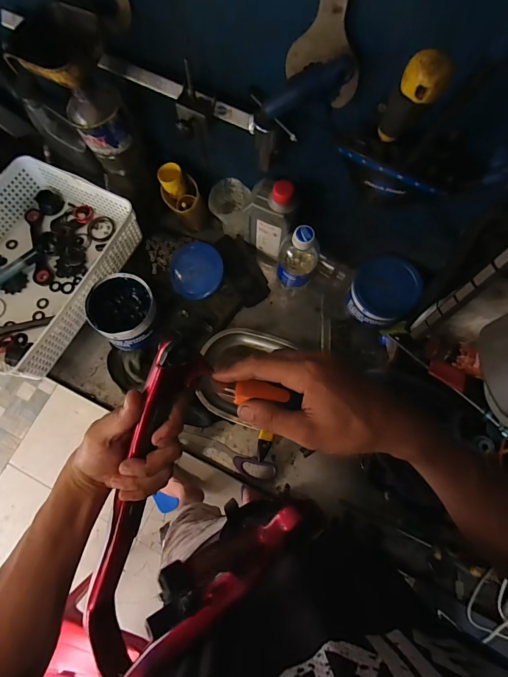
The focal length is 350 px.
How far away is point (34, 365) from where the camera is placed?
0.522 m

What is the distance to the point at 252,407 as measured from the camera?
0.972 ft

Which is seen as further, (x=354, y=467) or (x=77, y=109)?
(x=354, y=467)

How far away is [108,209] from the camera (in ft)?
2.071

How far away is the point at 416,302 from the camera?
21.82 inches

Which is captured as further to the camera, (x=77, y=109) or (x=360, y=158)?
(x=77, y=109)

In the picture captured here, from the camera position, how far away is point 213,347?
1.957ft

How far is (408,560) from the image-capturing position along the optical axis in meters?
0.523

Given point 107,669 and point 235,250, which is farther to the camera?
point 235,250

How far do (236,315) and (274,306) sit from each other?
7.1cm

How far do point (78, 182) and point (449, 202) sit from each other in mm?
573

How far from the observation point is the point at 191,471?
136.1 cm

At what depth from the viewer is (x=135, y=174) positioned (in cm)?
57.1

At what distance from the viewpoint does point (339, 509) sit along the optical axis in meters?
0.542

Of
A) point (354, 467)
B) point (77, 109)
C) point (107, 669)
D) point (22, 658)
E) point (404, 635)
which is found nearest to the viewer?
point (404, 635)

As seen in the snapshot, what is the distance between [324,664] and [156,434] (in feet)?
0.668

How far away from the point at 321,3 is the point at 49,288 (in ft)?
1.833

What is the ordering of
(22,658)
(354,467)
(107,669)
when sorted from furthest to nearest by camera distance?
(354,467) → (107,669) → (22,658)

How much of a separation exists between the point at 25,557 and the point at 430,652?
1.121 feet

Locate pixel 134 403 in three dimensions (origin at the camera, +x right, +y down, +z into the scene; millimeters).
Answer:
(-102, 55, 297)

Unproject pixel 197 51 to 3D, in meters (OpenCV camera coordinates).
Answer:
(-0.064, -0.328, 0.398)

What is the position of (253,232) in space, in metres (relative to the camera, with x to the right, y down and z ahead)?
(0.000, -0.179, 0.588)

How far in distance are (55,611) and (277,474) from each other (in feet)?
1.054
